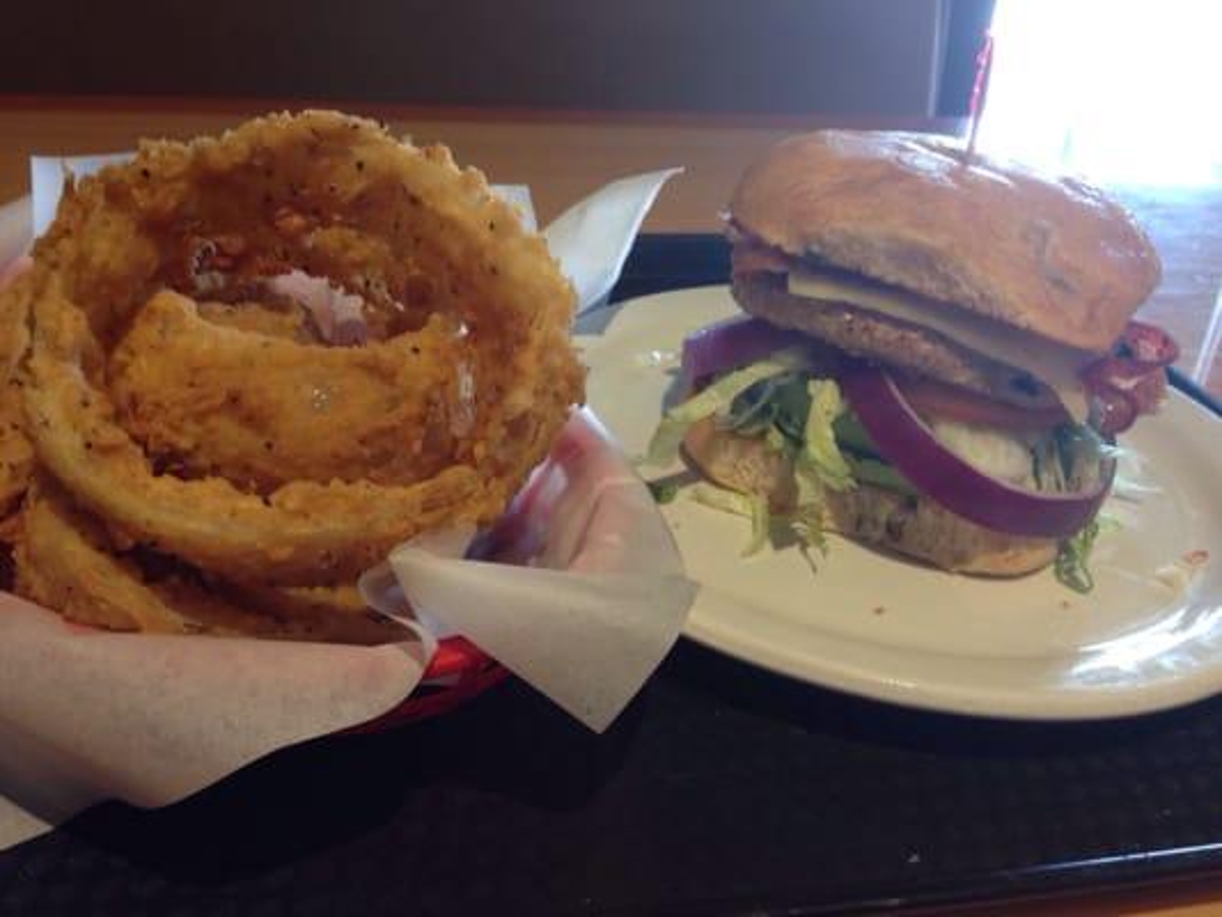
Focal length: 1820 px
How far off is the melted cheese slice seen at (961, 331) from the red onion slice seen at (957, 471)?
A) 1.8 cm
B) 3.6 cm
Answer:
B
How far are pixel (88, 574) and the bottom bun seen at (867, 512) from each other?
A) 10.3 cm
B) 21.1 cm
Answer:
B
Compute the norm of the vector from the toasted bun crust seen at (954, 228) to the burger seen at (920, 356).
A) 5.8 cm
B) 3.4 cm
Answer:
B
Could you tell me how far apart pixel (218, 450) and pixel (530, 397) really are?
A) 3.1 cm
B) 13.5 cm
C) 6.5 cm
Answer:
C
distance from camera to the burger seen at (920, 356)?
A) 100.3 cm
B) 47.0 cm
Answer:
B
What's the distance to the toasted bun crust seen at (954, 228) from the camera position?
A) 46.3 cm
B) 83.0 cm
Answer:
A
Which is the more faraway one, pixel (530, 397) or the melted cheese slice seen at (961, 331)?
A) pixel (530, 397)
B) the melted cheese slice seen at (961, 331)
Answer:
B
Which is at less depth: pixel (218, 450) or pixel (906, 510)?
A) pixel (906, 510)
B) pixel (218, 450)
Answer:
B
